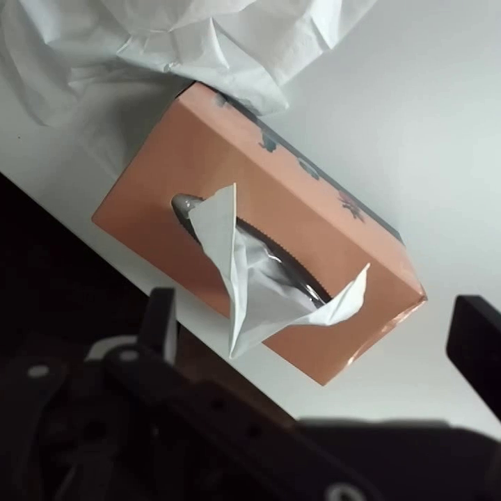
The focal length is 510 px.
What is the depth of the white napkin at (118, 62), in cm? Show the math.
True size ~ 25.6 cm
Edge pixels: (7, 62), (310, 62)
Size in the image = 310 - 7 = 303 px
Distance from the camera = focal length * true size / size in the image = 510 * 25.6 / 303 = 43.1 cm
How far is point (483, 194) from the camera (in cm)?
46.2
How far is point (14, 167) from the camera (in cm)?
51.0
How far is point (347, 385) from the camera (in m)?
0.58
